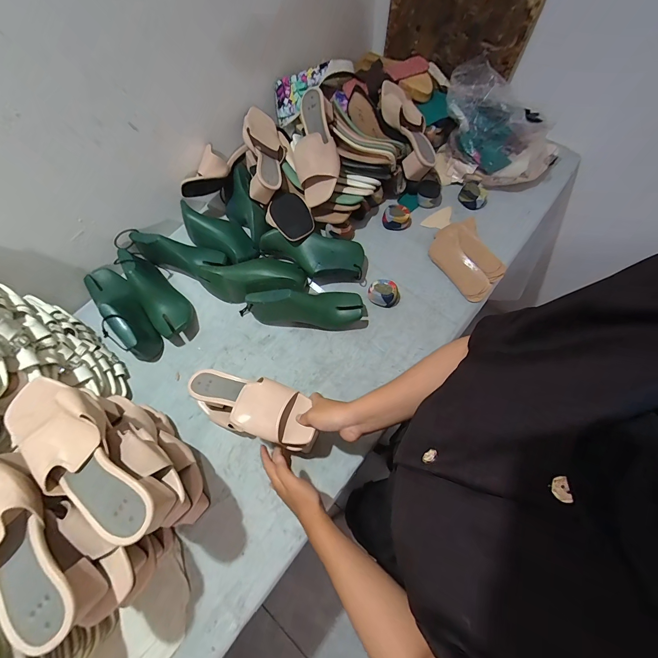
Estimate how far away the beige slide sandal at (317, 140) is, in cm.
67.5
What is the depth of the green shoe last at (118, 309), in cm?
65.6
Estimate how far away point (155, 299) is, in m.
0.624
